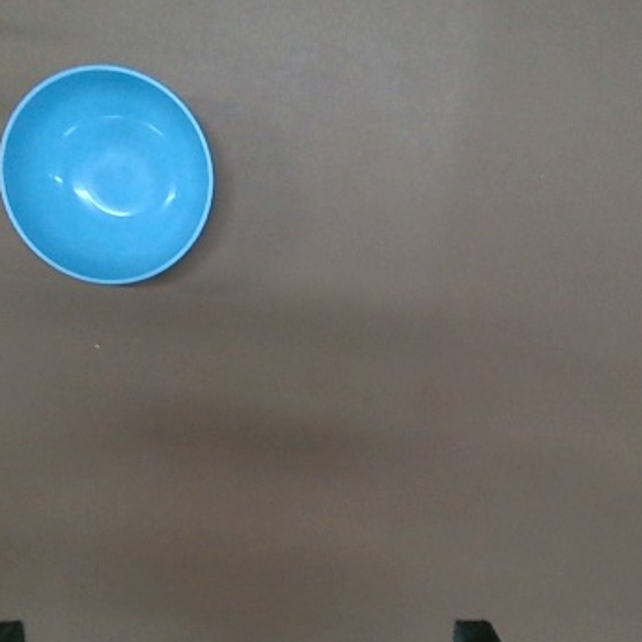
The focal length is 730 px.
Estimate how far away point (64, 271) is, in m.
0.472
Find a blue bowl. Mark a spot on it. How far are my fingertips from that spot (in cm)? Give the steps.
Where the fingertips would meet: pixel (242, 636), depth ≈ 16.4 cm
Blue bowl: pixel (105, 174), depth ≈ 49.1 cm
Ahead = object depth - fingertip depth = 49.1 - 16.4 = 32.7 cm
Right of the fingertips ≈ -11.4 cm
Down from the fingertips ≈ -19.1 cm
Total distance = √(ahead² + right² + down²) = √(32.7² + (-11.4)² + (-19.1)²) = 39.5 cm
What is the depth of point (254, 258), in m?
0.521
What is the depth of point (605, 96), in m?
0.499
